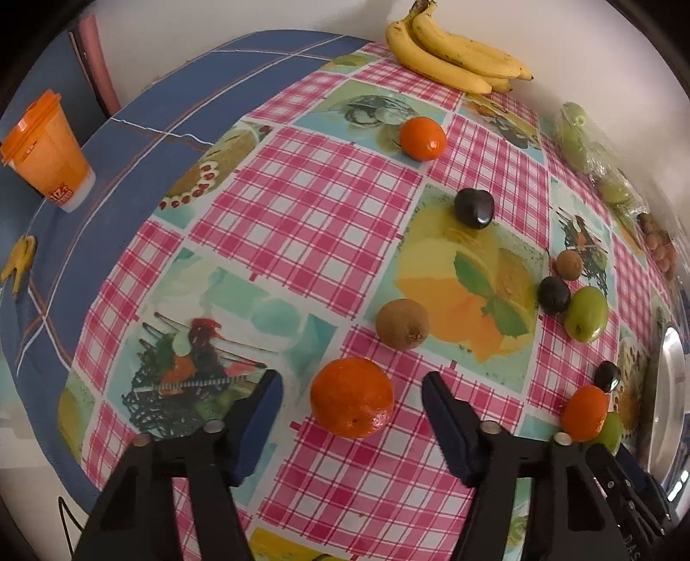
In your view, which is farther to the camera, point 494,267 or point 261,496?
point 494,267

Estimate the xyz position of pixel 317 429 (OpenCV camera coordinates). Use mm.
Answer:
(-17, 64, 125)

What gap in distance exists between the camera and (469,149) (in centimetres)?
20.2

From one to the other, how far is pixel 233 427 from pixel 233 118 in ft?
0.848

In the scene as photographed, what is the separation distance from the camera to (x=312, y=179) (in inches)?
6.77

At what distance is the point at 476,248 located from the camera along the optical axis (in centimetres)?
16.8

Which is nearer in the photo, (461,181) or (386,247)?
(386,247)

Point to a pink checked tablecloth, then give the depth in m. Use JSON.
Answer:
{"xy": [311, 207], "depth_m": 0.165}

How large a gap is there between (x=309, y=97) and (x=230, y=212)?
0.160 meters

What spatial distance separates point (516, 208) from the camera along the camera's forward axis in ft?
0.614

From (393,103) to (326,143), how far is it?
0.339 ft

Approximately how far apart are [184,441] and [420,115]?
301 mm

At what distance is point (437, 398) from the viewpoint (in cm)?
9.1

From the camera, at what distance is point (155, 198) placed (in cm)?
15.9

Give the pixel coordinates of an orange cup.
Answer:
(48, 156)

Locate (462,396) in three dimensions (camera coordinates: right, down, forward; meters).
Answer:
(0.065, 0.054, 0.137)

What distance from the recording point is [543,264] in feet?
0.567

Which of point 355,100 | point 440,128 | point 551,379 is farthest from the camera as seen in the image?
point 355,100

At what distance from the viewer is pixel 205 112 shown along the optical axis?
19.5cm
